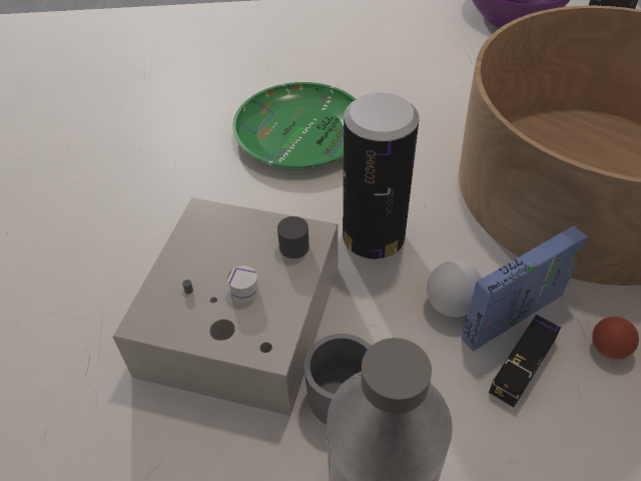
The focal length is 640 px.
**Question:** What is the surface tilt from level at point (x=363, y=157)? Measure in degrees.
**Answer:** 90°

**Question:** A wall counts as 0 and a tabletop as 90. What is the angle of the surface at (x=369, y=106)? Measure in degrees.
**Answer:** 90°

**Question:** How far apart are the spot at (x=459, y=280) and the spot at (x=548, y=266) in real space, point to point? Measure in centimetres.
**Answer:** 6.2 centimetres

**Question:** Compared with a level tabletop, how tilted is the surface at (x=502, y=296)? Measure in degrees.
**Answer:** 90°

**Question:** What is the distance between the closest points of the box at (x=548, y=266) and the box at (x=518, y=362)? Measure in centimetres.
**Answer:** 0.8 centimetres

